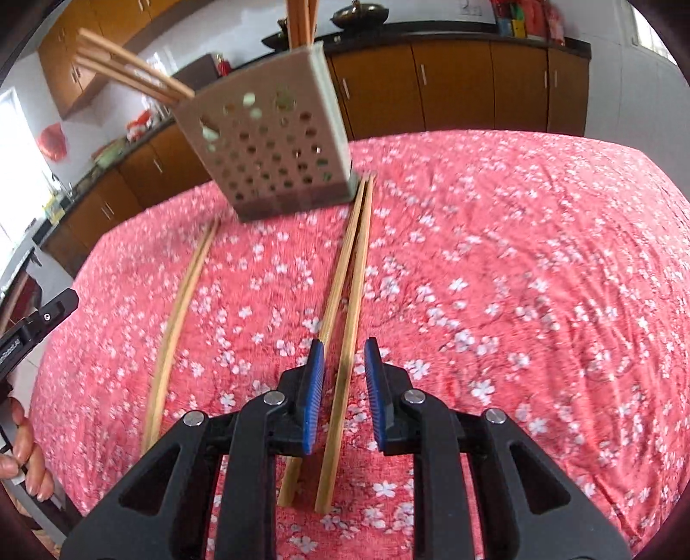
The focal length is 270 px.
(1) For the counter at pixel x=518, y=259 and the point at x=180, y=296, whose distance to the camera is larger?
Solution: The point at x=180, y=296.
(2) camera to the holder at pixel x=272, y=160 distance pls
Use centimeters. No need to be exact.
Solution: 20 centimetres.
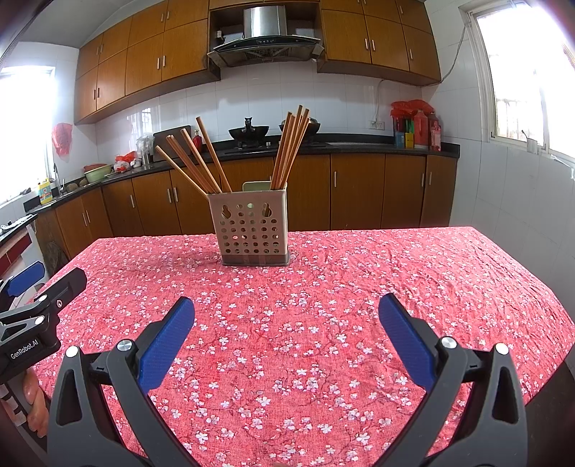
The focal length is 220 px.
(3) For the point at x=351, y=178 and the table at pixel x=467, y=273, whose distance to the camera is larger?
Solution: The point at x=351, y=178.
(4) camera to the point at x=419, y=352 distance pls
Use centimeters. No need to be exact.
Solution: 6 centimetres.
